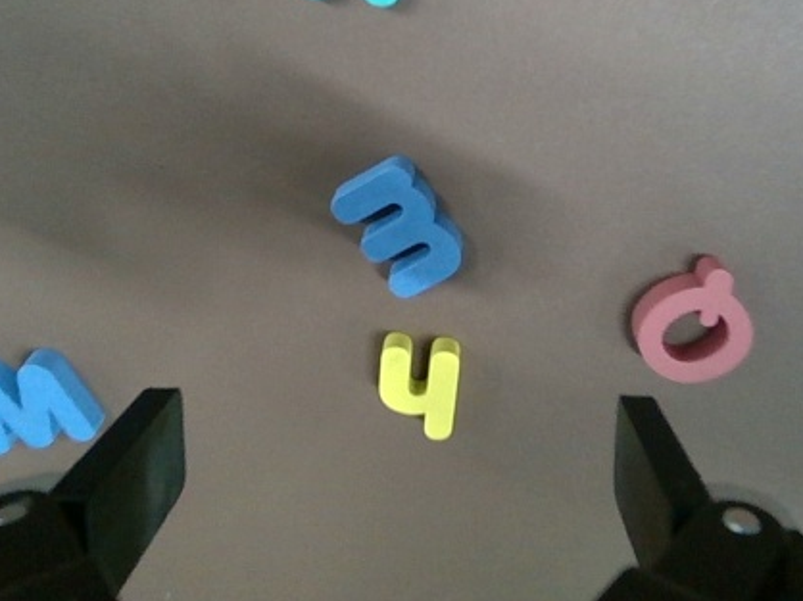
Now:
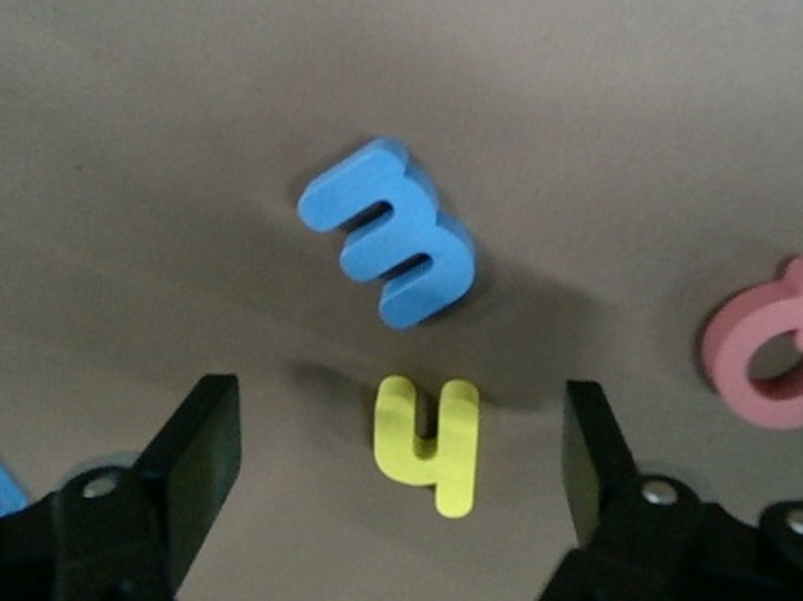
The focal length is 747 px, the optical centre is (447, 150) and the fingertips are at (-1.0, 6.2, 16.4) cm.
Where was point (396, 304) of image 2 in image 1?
[401, 279]
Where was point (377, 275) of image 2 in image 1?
[387, 258]
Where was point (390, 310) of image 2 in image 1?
[396, 283]
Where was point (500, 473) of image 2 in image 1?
[473, 408]
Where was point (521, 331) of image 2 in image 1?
[494, 300]
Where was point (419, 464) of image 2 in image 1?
[412, 399]
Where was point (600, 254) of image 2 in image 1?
[556, 246]
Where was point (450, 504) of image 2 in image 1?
[434, 430]
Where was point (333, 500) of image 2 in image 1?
[344, 422]
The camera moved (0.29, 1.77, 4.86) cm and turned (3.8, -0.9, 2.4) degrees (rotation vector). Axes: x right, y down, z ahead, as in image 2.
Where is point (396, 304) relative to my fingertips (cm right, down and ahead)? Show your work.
Match in image 1: (401, 279)
Lens distortion: small
Corrected for the turn = (401, 279) rotated by (-3.8, 0.9, -2.4) degrees = (419, 332)
Shift in y = 332 - 304 = 28 px
Pixels from centre = 332 - 150 = 182 px
Depth = (focal length * move down - pixels from centre * move ahead) / shift = (747 * 1.77 - 182 * 4.86) / 28 = (1322.19 - 884.52) / 28 = 437.67 / 28 = 15.6 cm
Right of the camera = (x - centre x) * depth / focal length = (396 - 447) * 15.6 / 747 = -1.1 cm
Down from the camera = (y - centre y) * depth / focal length = (304 - 150) * 15.6 / 747 = 3.2 cm
Offset = (right, down, depth) - fingertips = (-1.1, 3.2, 15.6) - (-1.0, 6.2, 16.4) = (-0.1, -3.0, -0.8) cm
Between the fingers? no
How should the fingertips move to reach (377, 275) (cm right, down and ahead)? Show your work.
Match in image 1: (387, 258)
Lens distortion: small
Corrected for the turn = (387, 258) rotated by (-3.8, 0.9, -2.4) degrees = (404, 311)
Shift in y = 311 - 275 = 36 px
Pixels from centre = 311 - 150 = 161 px
Depth = (focal length * move down - pixels from centre * move ahead) / shift = (747 * 1.77 - 161 * 4.86) / 36 = (1322.19 - 782.46) / 36 = 539.73 / 36 = 15.0 cm
Right of the camera = (x - centre x) * depth / focal length = (377 - 447) * 15.0 / 747 = -1.4 cm
Down from the camera = (y - centre y) * depth / focal length = (275 - 150) * 15.0 / 747 = 2.5 cm
Offset = (right, down, depth) - fingertips = (-1.4, 2.5, 15.0) - (-1.0, 6.2, 16.4) = (-0.4, -3.7, -1.4) cm
Between the fingers? no
